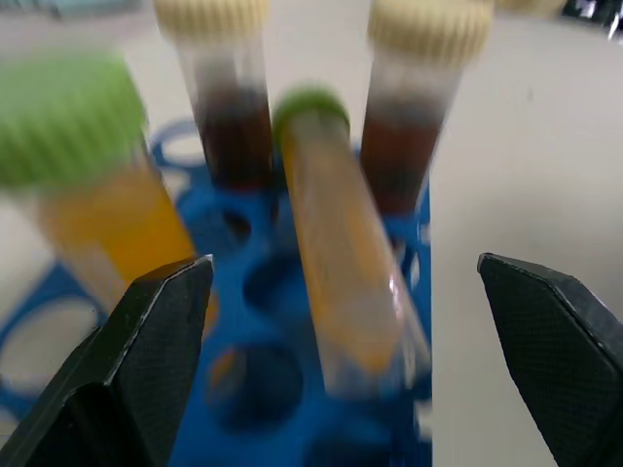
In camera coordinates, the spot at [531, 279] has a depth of 7.9 centimetres.
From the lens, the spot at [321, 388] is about 10.9 centimetres away.
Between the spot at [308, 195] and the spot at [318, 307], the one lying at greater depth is the spot at [308, 195].
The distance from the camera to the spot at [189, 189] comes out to 16.7 centimetres.
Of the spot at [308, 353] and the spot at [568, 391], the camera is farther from the spot at [308, 353].
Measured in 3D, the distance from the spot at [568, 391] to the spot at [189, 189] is 14.8 centimetres.
